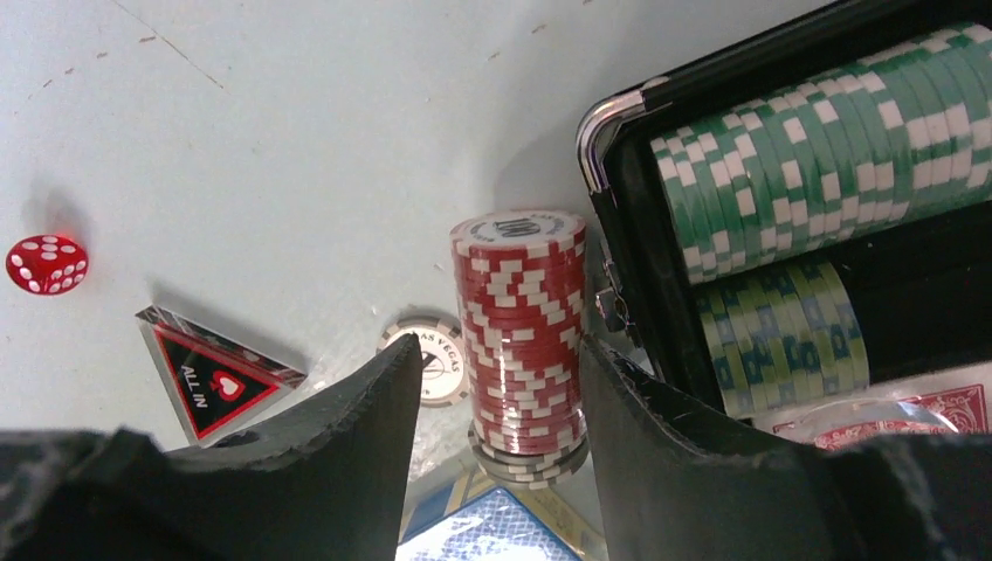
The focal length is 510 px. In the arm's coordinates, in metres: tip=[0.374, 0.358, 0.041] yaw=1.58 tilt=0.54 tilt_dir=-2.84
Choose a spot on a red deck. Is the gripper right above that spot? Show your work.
Red deck: at (936, 416)
Going straight down, the gripper lands at: (497, 341)
Error right in the image: about 0.126 m
Error up in the image: about -0.018 m
Image right, in the arm's axes = (cos(yaw), sin(yaw)) = (cos(1.58), sin(1.58)) = (-0.009, 1.000)
Image up, in the arm's axes = (-sin(yaw), cos(yaw)) = (-1.000, -0.009)
Move = error right * image right + error up * image up = 0.126 * (-0.009, 1.000) + (-0.018) * (-1.000, -0.009) = (0.017, 0.126) m
Goal = tip + move = (0.374, 0.358) + (0.017, 0.126) = (0.391, 0.484) m
Distance to move = sqrt(0.017^2 + 0.126^2) = 0.127 m
Lined up (within 0.02 m)? 0.127 >= 0.02, so no
